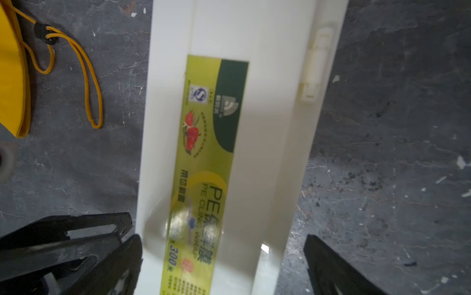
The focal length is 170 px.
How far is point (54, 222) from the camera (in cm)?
15.2
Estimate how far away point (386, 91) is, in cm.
13.4
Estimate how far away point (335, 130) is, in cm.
14.6
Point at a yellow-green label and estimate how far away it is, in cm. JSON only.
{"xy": [215, 77], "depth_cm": 7.5}
